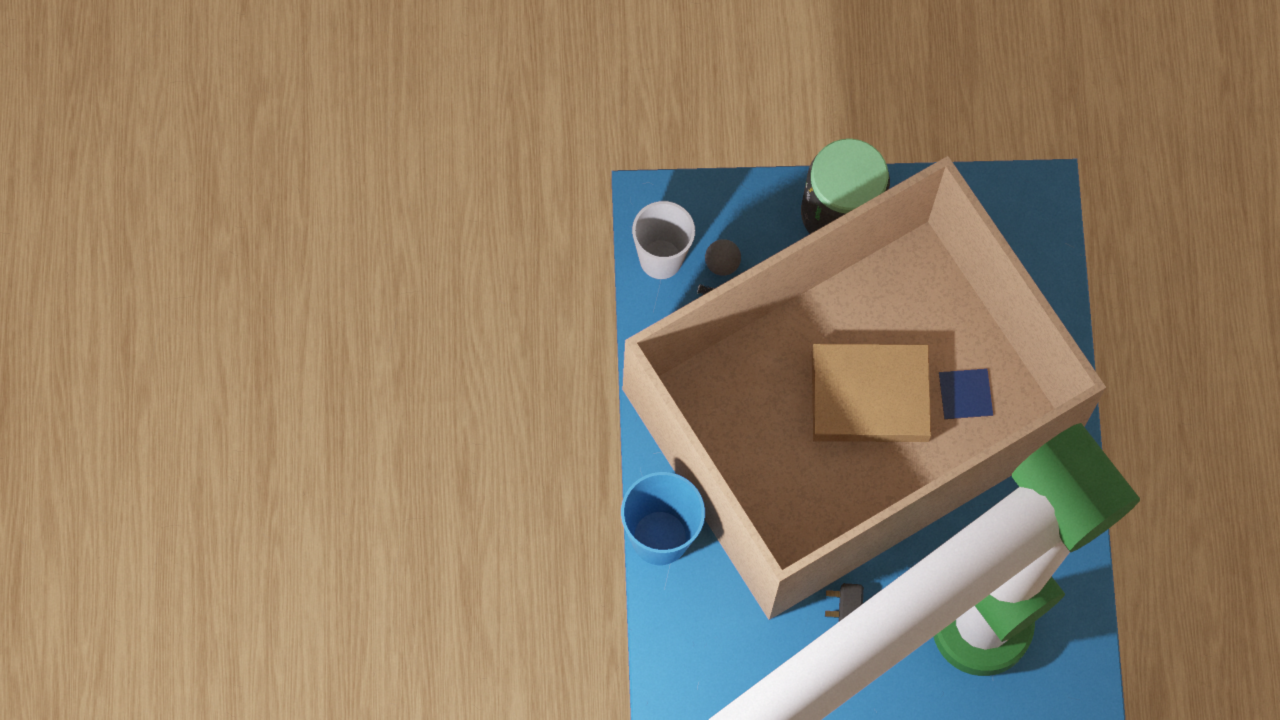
### Depth of the jar near (842, 181) from the viewer?
3.30 m.

### How far from the camera would you say pixel (762, 271) is?
3.21 m.

### Estimate the distance from the camera to the ball near (723, 257).
3.35 m.

### Next: pixel (769, 10) or the cup near (662, 516), which is closer to the camera?
The cup near (662, 516).

### How far is pixel (1177, 121) from where the picture was taken?
4.21 m.

### camera to pixel (705, 341) distance pls
3.33 m.

### Seen from the camera, which is farther off, pixel (956, 359) or pixel (177, 523)?
Pixel (177, 523).

